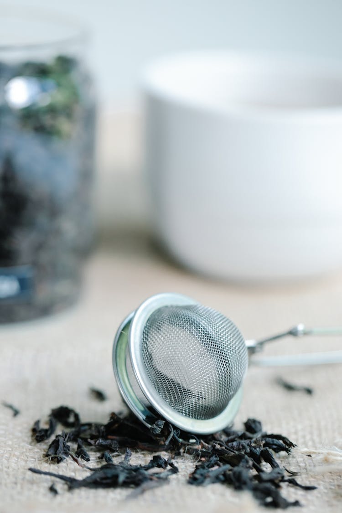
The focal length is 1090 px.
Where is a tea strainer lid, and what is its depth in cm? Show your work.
Location: (180, 363)
Edges: (133, 313), (233, 418)
Span in pixels = sqrt((233 - 133)^2 + (418 - 313)^2) = 145 px
Physical span: about 4.7 cm
Depth = focal length * physical span / span in pixels = 1090 * 4.7 / 145 = 35.3 cm
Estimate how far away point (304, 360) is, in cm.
40.6
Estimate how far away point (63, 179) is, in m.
0.432
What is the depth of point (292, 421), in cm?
37.4
